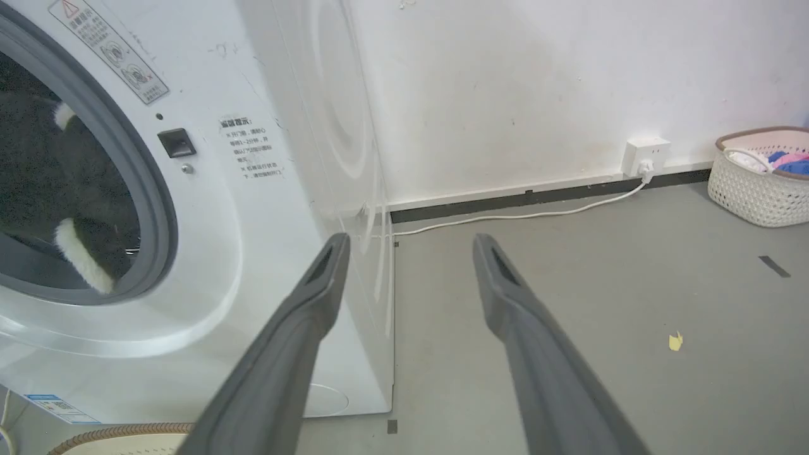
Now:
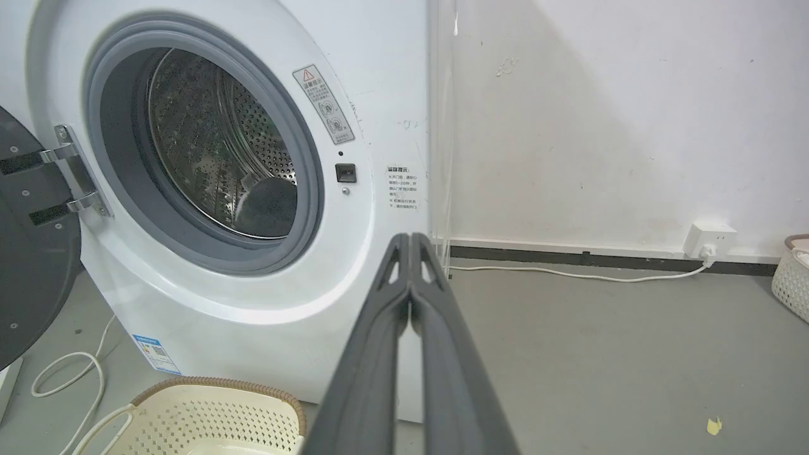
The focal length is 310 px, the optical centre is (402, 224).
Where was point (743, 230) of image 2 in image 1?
[676, 140]
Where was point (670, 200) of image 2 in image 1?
[603, 121]
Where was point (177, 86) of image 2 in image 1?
out of view
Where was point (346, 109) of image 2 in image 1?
[137, 47]
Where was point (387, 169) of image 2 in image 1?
[220, 125]
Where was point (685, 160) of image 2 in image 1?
[611, 75]
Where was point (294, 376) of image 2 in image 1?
hidden
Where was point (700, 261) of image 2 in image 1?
[639, 179]
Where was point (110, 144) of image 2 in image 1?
out of view
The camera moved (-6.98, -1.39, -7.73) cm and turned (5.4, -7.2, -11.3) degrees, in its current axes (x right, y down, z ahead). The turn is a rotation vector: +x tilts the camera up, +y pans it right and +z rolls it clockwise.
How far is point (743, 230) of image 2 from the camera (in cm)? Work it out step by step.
Same point in image 1: (676, 140)
Lens distortion: too large to triangulate
Depth ≈ 76.6 cm
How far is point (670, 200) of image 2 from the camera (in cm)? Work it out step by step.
Same point in image 1: (603, 121)
Lens distortion: too large to triangulate
Depth ≈ 76.9 cm
